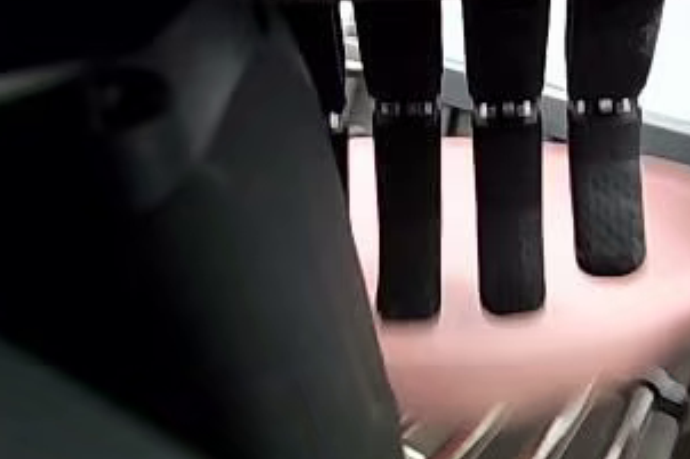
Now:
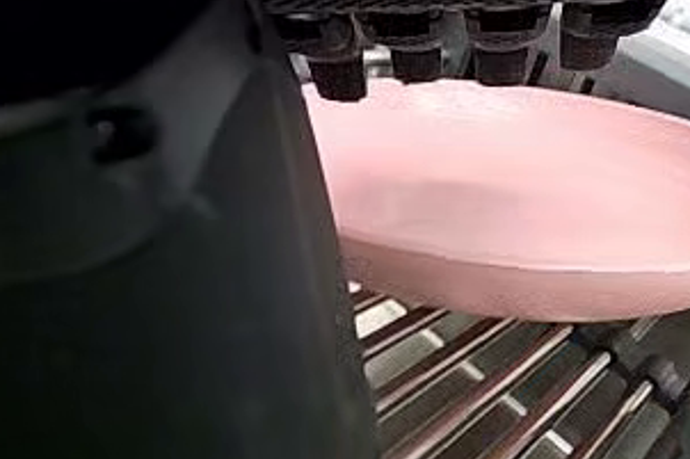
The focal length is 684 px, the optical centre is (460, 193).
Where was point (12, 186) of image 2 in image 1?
on the gripper
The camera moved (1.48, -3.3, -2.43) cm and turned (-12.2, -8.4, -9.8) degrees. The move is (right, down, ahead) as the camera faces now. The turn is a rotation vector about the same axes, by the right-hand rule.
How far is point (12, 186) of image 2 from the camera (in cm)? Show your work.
Same point in image 1: it moves with the camera, so can't triangulate
Depth by eye: about 4.4 cm
